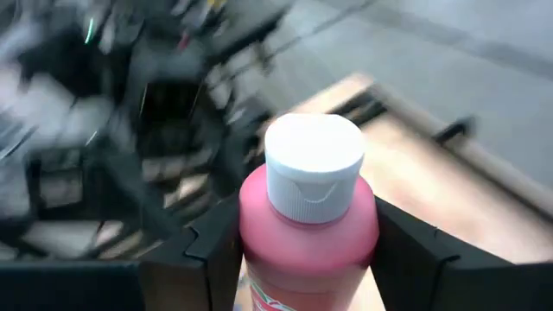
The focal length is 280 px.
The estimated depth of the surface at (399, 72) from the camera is 6.7 feet.
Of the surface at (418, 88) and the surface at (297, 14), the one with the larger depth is the surface at (297, 14).
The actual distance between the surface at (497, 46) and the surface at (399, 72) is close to 2.1 feet.
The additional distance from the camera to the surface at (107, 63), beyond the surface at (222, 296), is 0.5 feet.
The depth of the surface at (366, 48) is 7.8 feet.
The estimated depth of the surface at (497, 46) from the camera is 6.2 feet.
